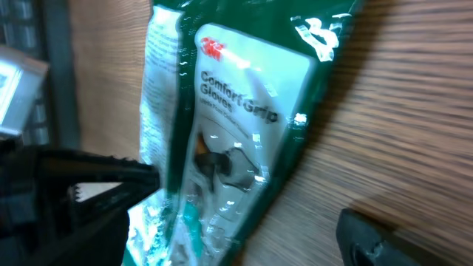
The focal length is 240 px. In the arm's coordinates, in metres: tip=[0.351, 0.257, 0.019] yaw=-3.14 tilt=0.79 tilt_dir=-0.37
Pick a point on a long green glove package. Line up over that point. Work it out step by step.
Long green glove package: at (240, 55)
Spot straight below the gripper: (268, 201)
Error right in the picture ≈ -0.011 m
Error up in the picture ≈ 0.066 m
Picture right, in the arm's axes = (cos(yaw), sin(yaw)) = (cos(-3.14), sin(-3.14)) = (-1.000, -0.002)
Picture up, in the arm's axes = (-sin(yaw), cos(yaw)) = (0.002, -1.000)
Move = error right * picture right + error up * picture up = -0.011 * (-1.000, -0.002) + 0.066 * (0.002, -1.000) = (0.011, -0.066) m
New position = tip + move = (0.351, 0.257) + (0.011, -0.066) = (0.362, 0.191) m
Distance to move = sqrt(0.011^2 + (-0.066)^2) = 0.067 m
Lined up already (within 0.02 m)? 0.067 >= 0.02, so no
